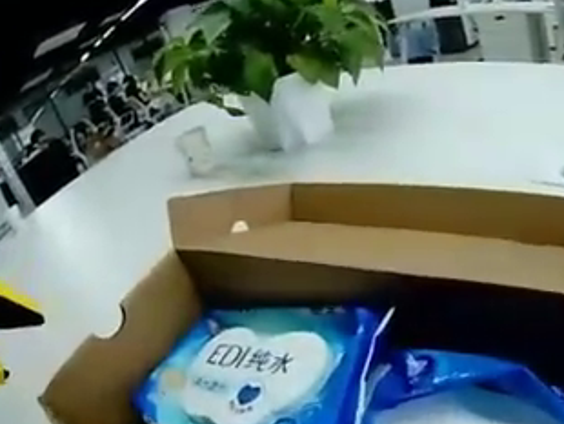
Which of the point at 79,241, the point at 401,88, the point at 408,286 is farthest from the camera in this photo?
the point at 401,88

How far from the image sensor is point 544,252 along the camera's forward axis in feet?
0.712

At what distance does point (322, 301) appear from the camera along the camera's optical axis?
216mm

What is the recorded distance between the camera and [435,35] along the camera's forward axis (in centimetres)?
371.6

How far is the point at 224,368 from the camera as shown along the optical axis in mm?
220

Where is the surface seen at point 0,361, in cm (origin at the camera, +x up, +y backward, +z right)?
(-19.6, -41.8, -41.3)

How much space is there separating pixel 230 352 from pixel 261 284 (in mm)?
48

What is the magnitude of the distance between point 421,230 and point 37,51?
21.102 ft

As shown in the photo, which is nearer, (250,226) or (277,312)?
(277,312)

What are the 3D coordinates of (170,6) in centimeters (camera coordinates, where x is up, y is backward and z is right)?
(341.0, -546.8, -181.4)

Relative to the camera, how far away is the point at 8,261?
0.844m

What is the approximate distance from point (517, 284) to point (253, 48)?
1.598ft

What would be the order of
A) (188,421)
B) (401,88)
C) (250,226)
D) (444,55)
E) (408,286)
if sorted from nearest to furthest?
(408,286) < (188,421) < (250,226) < (401,88) < (444,55)

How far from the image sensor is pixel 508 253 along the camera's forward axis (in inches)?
8.37

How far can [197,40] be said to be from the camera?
56.1cm

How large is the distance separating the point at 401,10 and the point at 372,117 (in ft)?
16.086

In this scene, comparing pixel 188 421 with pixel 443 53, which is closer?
pixel 188 421

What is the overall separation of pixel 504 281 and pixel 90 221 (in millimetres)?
818

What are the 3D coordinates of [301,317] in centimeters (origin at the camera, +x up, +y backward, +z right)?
(-6.3, -22.2, 1.1)

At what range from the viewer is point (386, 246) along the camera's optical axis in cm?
25.5

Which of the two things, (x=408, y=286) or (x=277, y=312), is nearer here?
(x=408, y=286)

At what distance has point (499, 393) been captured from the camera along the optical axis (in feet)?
0.443

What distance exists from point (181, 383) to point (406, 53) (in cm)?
425.9
